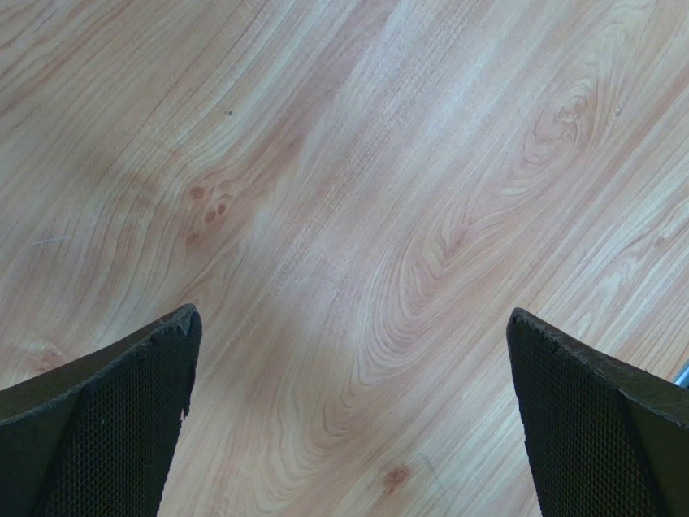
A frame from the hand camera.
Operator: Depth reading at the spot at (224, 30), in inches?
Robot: Approx. 7.7 in
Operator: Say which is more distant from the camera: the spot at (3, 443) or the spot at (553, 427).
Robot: The spot at (553, 427)
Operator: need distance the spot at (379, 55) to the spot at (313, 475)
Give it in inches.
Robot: Approx. 7.9 in
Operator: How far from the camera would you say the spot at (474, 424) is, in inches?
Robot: Approx. 11.0 in
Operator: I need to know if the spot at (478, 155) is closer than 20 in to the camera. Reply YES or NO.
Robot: YES
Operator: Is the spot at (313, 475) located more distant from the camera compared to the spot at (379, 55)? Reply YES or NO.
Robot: YES
